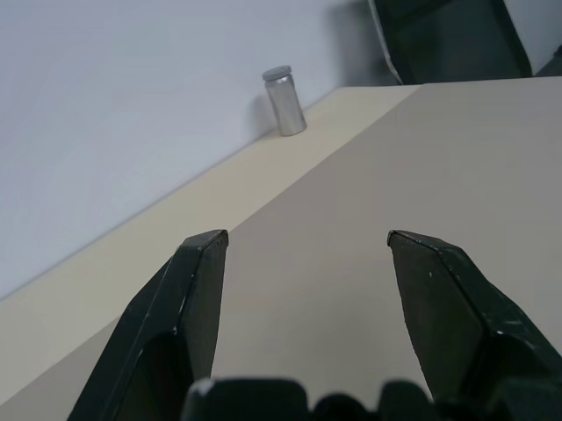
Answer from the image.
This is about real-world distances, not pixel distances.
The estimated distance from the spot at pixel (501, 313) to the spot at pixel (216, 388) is 52 mm.
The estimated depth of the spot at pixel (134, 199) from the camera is 503 mm.
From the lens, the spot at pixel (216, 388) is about 54 mm away.
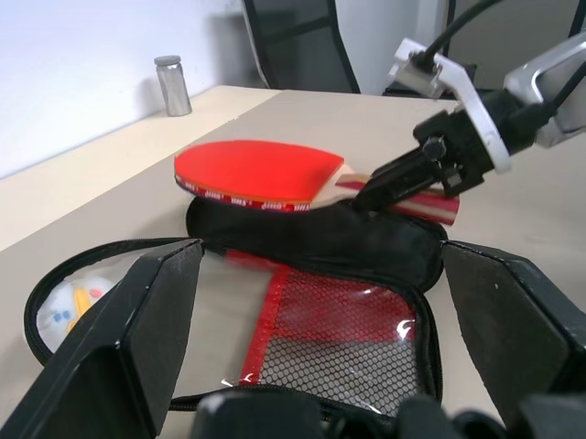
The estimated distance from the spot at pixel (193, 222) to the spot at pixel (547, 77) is 301 mm.
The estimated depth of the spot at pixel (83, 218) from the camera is 414 mm.
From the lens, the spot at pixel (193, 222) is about 348 mm away.
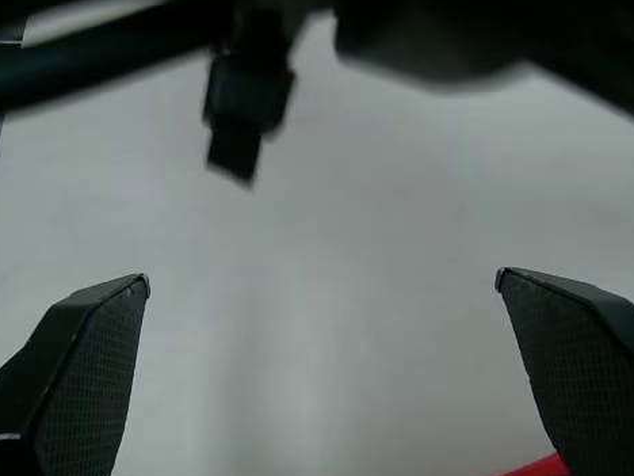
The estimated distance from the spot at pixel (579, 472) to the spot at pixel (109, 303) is 75 mm.
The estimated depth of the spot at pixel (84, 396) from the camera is 69 mm.
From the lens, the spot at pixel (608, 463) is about 75 mm away.
